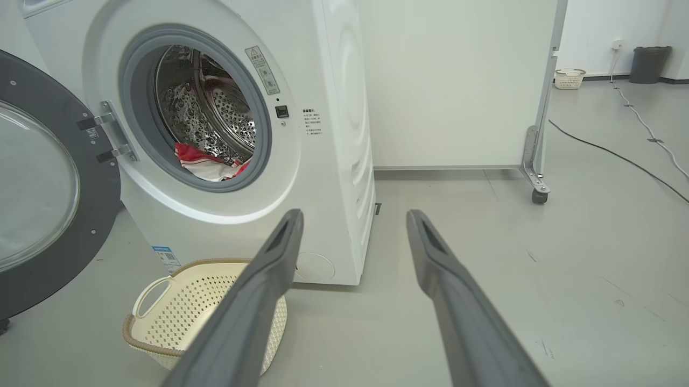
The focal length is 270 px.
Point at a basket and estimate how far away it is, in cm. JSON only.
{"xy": [161, 331], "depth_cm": 53.8}
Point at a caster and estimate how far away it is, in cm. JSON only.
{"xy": [539, 198], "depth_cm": 86.9}
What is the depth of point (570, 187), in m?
0.941
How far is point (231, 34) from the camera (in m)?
0.410
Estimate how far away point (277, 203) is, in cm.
55.2
